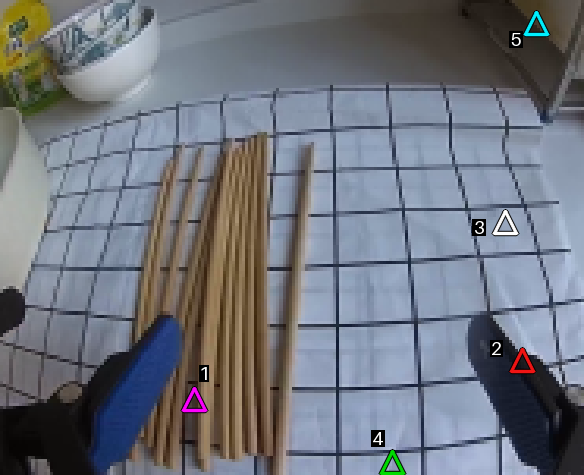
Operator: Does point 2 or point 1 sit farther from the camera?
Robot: point 1
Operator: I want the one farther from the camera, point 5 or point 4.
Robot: point 5
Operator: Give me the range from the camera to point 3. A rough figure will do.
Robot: 9 inches
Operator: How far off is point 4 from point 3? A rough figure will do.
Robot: 7 inches
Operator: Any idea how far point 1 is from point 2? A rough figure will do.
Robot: 7 inches
